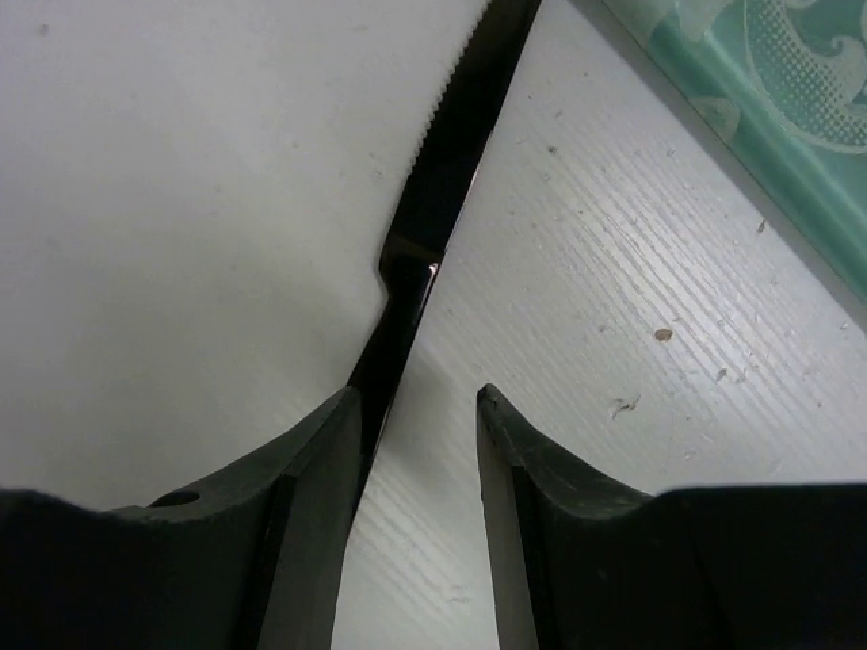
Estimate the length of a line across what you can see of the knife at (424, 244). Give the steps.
Actual span ~ 1.9 cm
Edges: (389, 231), (445, 252)
Span in pixels = sqrt((445 - 389)**2 + (252 - 231)**2) = 60 px
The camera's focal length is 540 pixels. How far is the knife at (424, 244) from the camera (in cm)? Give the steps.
Depth = focal length * actual span / span in pixels = 540 * 1.9 / 60 = 17.1 cm
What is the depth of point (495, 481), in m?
0.101
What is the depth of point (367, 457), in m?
0.178
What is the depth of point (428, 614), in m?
0.186
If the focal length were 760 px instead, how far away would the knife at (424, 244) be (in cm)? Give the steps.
Depth = focal length * actual span / span in pixels = 760 * 1.9 / 60 = 24.1 cm
